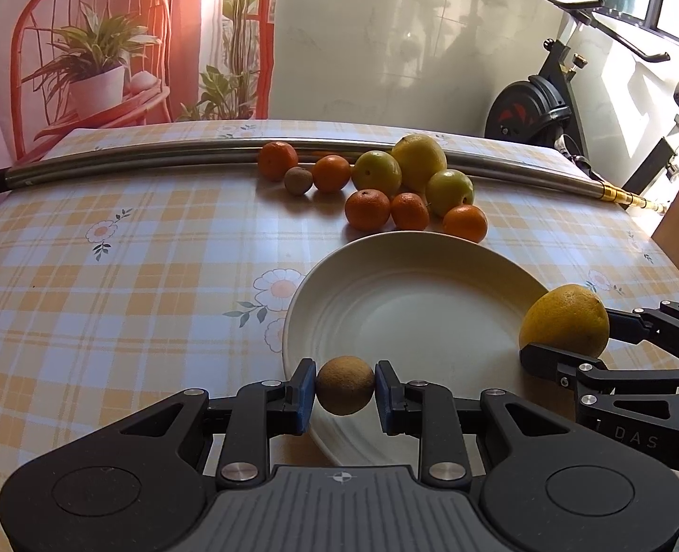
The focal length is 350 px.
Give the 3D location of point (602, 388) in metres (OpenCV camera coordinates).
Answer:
(0.118, 0.049, 0.120)

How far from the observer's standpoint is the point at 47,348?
0.169 metres

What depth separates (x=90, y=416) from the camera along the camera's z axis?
0.484 ft

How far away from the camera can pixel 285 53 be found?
1132 millimetres

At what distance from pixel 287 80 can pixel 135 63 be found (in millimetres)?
752

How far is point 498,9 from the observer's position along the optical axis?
106.9 cm

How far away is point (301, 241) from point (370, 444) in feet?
0.537

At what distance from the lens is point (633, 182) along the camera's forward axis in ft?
2.248

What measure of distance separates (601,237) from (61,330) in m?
0.549

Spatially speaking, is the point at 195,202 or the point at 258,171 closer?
the point at 195,202

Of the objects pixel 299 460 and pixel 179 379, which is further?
pixel 179 379

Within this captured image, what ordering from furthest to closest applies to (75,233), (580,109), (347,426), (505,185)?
1. (580,109)
2. (505,185)
3. (75,233)
4. (347,426)

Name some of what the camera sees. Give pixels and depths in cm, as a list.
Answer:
- white plate (411, 305): 23.1 cm
- small brown kiwi (345, 384): 13.3 cm
- bench (128, 272): 22.6 cm
- long metal pole (128, 156): 31.2 cm

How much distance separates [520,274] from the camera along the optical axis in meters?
0.237

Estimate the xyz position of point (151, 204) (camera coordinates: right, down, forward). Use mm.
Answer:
(-172, -67, 287)

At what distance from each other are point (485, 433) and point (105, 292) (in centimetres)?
24.2

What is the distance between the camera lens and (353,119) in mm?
1379

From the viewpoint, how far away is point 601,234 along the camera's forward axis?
14.16 inches
